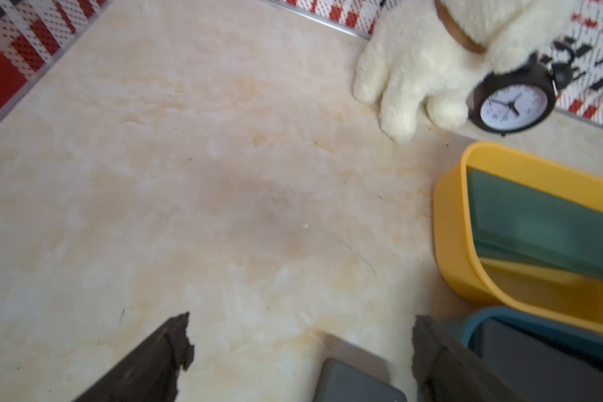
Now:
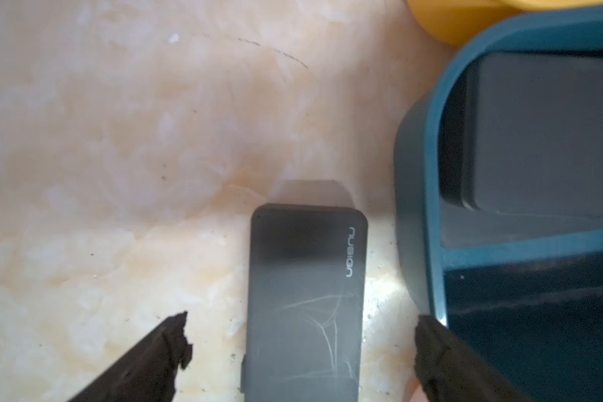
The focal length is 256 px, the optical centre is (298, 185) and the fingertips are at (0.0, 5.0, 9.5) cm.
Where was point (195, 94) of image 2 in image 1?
[306, 261]
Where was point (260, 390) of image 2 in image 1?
out of view
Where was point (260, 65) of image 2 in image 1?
[349, 260]
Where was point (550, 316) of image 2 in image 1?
out of view
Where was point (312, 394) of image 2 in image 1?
out of view
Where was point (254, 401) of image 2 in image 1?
out of view
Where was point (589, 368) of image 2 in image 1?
out of view
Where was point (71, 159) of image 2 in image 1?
[214, 271]
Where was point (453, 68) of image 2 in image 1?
[473, 319]
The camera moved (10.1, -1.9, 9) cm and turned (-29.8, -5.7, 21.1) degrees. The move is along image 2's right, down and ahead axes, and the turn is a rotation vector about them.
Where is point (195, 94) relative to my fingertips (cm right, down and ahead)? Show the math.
In image 1: (306, 261)
Lens distortion: small
Without the rotation = (306, 261) rotated by (29.8, 5.7, -21.1) degrees = (334, 115)
Disparity in x = 334 - 195 = 139 px
Pixels from centre = 334 - 298 = 36 px
Depth = (focal length · move right - pixels from centre · move ahead) / disparity = (256 · 10.1 - 36 · 9) / 139 = (2585.6 - 324) / 139 = 2261.6 / 139 = 16.3 cm
Right of the camera ≈ -6.6 cm
Down from the camera ≈ -5.5 cm
Offset = (right, down, depth) - fingertips = (-6.6, -5.5, 16.3) - (0.0, 5.0, 9.5) = (-6.6, -10.5, 6.8) cm
Would the fingertips close on that exact spot? no
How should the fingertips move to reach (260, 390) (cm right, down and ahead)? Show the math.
In image 1: out of view, so can't triangulate
Estimated depth ≈ 14.9 cm
Right of the camera ≈ -2.2 cm
Down from the camera ≈ 11.2 cm
Offset = (right, down, depth) - fingertips = (-2.2, 11.2, 14.9) - (0.0, 5.0, 9.5) = (-2.2, 6.2, 5.4) cm
Would the fingertips close on that exact spot? no
